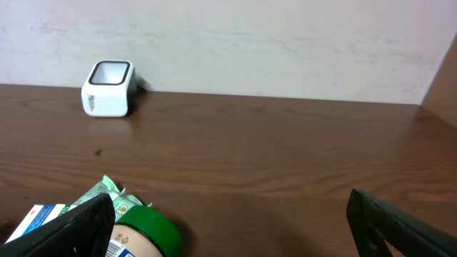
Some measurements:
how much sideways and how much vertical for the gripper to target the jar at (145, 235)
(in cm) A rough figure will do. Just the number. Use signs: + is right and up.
[-7, -9]
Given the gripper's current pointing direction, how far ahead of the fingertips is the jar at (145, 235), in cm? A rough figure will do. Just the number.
7
